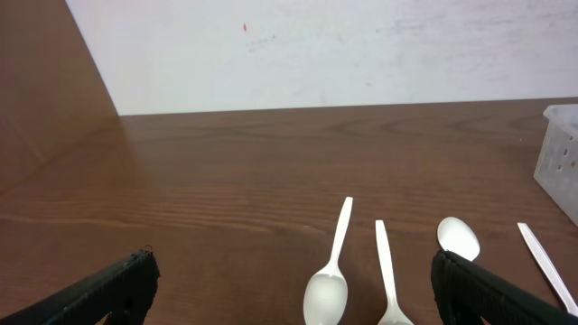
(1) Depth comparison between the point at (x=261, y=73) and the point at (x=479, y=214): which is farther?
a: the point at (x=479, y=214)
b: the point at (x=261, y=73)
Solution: b
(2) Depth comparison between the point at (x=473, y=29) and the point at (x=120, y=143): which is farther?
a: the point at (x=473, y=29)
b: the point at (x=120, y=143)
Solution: b
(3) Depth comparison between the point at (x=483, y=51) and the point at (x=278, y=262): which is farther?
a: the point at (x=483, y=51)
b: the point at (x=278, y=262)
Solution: a
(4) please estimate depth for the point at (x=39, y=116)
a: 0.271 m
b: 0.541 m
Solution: b
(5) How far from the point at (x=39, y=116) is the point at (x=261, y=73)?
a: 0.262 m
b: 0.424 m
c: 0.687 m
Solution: b
